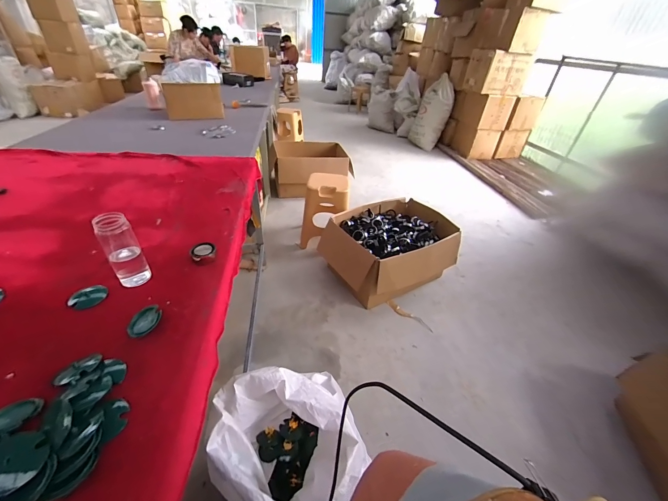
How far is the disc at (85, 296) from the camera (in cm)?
71.7
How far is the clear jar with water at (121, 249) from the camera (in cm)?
71.4
